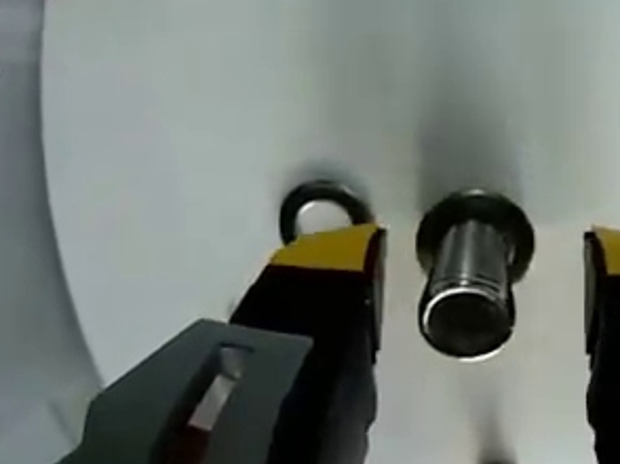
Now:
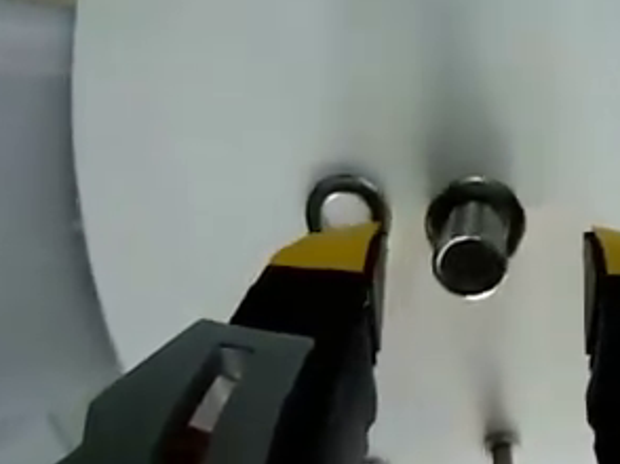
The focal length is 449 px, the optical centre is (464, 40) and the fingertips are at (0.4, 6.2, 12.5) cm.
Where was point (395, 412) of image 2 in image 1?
[389, 433]
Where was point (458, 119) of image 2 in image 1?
[456, 119]
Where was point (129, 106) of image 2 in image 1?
[98, 98]
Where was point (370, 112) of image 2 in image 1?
[353, 109]
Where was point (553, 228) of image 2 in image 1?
[560, 244]
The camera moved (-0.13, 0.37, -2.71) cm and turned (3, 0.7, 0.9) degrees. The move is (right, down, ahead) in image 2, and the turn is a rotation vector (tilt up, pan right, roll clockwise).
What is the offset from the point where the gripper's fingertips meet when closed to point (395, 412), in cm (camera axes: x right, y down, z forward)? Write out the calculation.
Same point in image 1: (389, 433)
Lens distortion: too large to triangulate
Depth ≈ 14.6 cm
Right of the camera ≈ -3.1 cm
Down from the camera ≈ 16.5 cm
From the fingertips = (right, down, depth) − fingertips = (-3.1, 16.5, 14.6) − (0.4, 6.2, 12.5) = (-3.5, 10.3, 2.1) cm
If I closed now, would that point be between the fingertips? no
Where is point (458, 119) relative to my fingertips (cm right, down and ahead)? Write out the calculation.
Same point in image 1: (456, 119)
Lens distortion: small
Without the rotation = (456, 119) rotated by (-3, -0.7, -0.9) degrees = (452, 144)
Parallax in y = 144 − 119 = 25 px
Pixels from centre = 144 − 40 = 104 px
Depth = (focal length × move down − pixels from centre × move ahead) / parallax = (449 × 0.37 − 104 × (-2.71)) / 25 = (166.13 − (-281.84)) / 25 = 447.97 / 25 = 17.9 cm
Right of the camera = (x − centre x) × depth / focal length = (458 − 464) × 17.9 / 449 = -0.2 cm
Down from the camera = (y − centre y) × depth / focal length = (119 − 40) × 17.9 / 449 = 3.1 cm
From the fingertips = (right, down, depth) − fingertips = (-0.2, 3.1, 17.9) − (0.4, 6.2, 12.5) = (-0.6, -3.1, 5.4) cm
If I closed now, would that point be between the fingertips? no
